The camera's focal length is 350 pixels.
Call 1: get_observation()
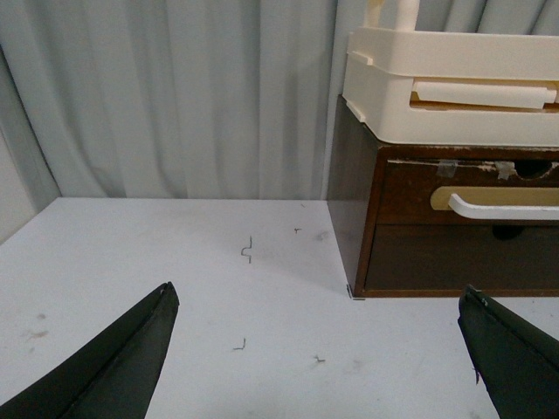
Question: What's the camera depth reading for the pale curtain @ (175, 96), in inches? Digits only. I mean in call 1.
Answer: 23.2

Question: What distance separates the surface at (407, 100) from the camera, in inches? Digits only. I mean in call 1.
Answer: 13.5

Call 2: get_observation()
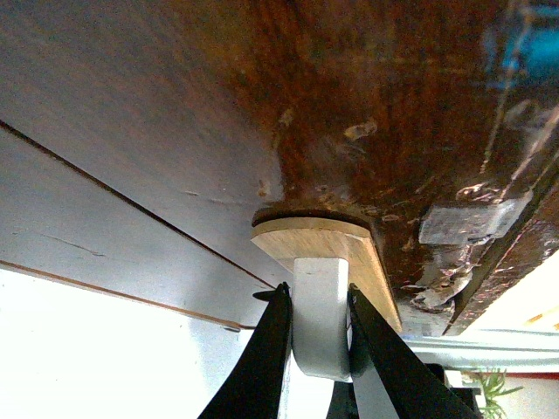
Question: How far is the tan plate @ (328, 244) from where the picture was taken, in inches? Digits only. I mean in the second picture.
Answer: 3.2

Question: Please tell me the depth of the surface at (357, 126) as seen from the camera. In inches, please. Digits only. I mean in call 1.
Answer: 17.6

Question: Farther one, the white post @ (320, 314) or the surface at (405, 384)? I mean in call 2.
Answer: white post @ (320, 314)

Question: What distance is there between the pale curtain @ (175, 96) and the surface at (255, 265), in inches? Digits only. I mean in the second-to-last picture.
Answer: 12.4

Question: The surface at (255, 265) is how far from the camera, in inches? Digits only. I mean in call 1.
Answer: 21.0

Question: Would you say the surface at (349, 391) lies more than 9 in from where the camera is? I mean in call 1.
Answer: Yes

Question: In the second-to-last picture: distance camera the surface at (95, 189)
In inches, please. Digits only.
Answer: 27.1

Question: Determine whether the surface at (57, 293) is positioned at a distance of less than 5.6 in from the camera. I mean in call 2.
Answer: No

